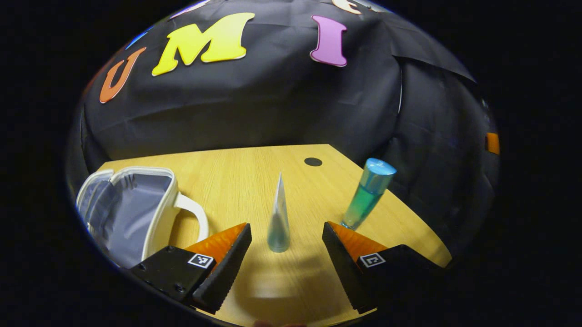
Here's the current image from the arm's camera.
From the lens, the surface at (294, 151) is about 47.4 cm away.
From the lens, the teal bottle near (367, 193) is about 14.9 cm away.
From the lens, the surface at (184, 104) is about 32.1 cm away.
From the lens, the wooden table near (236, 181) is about 30.6 cm away.
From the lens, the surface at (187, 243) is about 14.4 cm away.
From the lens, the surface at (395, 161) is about 55.4 cm away.
